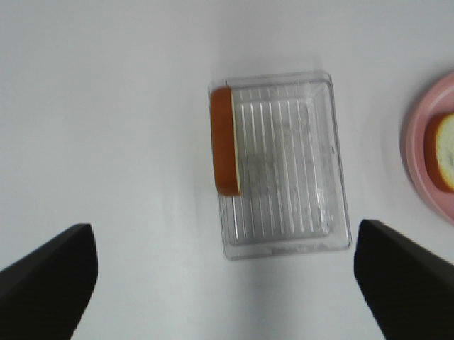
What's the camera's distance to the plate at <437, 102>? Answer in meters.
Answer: 0.417
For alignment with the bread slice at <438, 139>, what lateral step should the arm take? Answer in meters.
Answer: 0.242 to the right
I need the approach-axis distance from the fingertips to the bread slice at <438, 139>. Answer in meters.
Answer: 0.270
